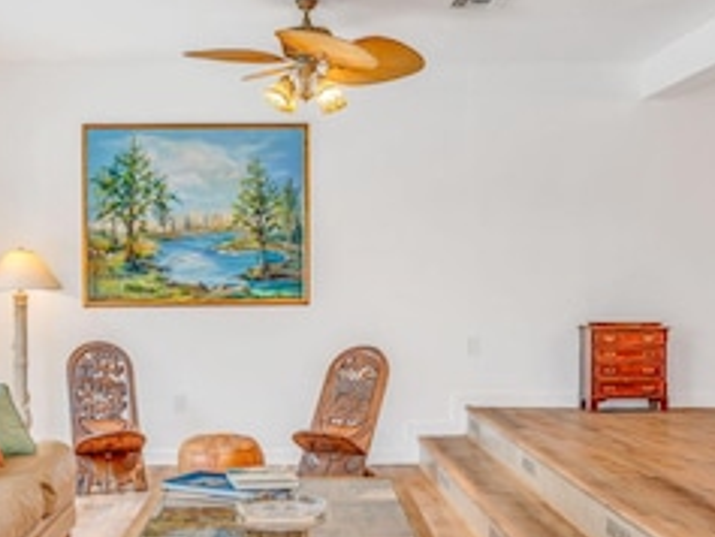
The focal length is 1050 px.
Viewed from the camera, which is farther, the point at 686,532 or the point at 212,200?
the point at 212,200

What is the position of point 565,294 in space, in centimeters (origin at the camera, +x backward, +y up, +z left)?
(-735, -18, -144)

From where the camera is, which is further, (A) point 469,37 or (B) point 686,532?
(A) point 469,37

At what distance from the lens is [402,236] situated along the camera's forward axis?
7.22 m

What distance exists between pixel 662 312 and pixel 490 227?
4.38 feet

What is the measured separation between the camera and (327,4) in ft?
18.7

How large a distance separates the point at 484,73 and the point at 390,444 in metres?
2.63

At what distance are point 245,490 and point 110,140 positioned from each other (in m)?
3.63

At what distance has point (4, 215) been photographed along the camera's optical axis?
7050mm

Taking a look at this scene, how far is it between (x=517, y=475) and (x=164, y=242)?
286cm

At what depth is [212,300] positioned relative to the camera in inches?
279

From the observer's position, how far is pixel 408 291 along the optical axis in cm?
723

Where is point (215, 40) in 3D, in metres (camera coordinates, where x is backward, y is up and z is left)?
(-6.44, 1.39, 0.87)

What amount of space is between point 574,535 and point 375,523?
112 cm

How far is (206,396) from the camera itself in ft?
23.2

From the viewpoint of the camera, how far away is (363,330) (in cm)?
719

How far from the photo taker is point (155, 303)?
706cm

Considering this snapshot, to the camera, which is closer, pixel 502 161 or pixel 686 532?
pixel 686 532

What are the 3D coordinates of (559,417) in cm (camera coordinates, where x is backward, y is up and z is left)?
(-682, -97, -130)

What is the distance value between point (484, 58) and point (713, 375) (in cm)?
271

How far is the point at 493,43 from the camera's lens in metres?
6.70
